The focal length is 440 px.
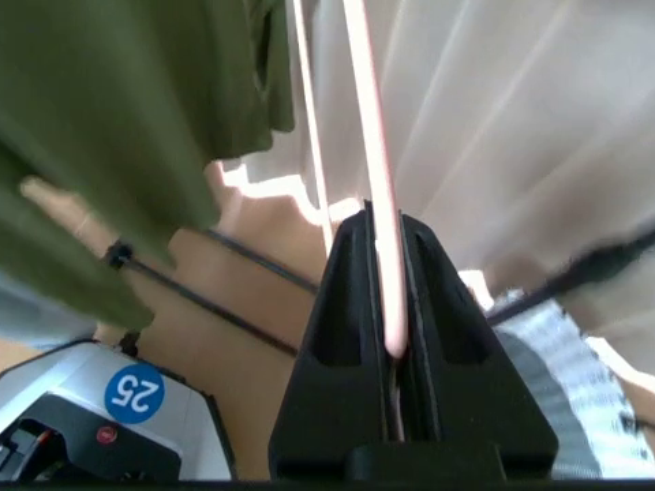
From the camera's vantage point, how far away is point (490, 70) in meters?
0.564

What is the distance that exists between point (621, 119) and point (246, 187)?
82.7 cm

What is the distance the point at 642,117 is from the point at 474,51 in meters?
0.234

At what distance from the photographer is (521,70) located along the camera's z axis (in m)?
0.545

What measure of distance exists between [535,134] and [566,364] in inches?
14.44

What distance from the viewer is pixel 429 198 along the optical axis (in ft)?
2.991

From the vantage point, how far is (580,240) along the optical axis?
32.15 inches

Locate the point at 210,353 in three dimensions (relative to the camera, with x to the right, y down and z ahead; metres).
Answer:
(-0.264, 0.248, 1.022)

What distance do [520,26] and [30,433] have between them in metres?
0.981

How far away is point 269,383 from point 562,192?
728 mm

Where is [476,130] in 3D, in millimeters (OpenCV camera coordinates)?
(235, -181, 680)

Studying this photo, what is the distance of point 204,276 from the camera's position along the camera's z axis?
1.069 metres

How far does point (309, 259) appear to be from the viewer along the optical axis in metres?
1.098

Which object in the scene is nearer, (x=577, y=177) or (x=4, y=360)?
(x=577, y=177)

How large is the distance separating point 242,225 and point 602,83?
2.680 ft

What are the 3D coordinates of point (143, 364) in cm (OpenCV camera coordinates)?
(-35.2, 23.0, 86.6)

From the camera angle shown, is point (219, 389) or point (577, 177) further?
point (219, 389)

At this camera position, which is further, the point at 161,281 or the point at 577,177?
the point at 161,281

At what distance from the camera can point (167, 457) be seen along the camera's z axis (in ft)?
2.668

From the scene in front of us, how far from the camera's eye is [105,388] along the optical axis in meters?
0.831

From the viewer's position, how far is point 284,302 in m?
1.066
